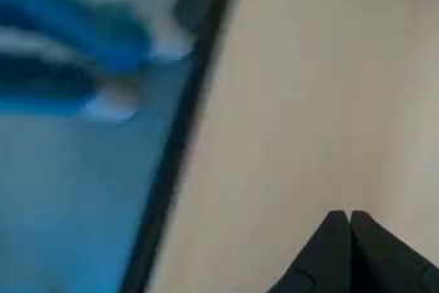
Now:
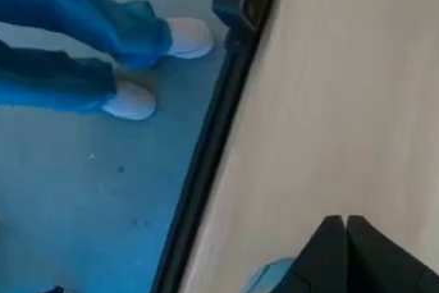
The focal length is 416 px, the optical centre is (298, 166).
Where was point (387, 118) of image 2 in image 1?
[338, 144]
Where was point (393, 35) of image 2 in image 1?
[345, 58]
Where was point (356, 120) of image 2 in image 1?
[306, 147]
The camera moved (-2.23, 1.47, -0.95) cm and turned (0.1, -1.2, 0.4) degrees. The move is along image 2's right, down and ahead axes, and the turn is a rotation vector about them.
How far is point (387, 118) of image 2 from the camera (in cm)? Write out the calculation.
In image 1: (338, 144)
Lens distortion: small
Without the rotation = (338, 144) rotated by (-0.1, 1.2, -0.4) degrees = (347, 144)
Disparity in x = 347 - 387 = -40 px
Pixels from centre = 347 - 298 = 49 px
Depth = (focal length · move right - pixels from centre · move ahead) / disparity = (416 · (-2.23) - 49 · (-0.95)) / (-40) = (-927.68 - (-46.55)) / (-40) = -881.13 / (-40) = 22.0 cm
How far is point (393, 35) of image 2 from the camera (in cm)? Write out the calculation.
In image 1: (345, 58)
Lens distortion: small
Without the rotation = (345, 58) rotated by (-0.1, 1.2, -0.4) degrees = (353, 58)
Disparity in x = 353 - 393 = -40 px
Pixels from centre = 353 - 298 = 55 px
Depth = (focal length · move right - pixels from centre · move ahead) / disparity = (416 · (-2.23) - 55 · (-0.95)) / (-40) = (-927.68 - (-52.25)) / (-40) = -875.43 / (-40) = 21.9 cm
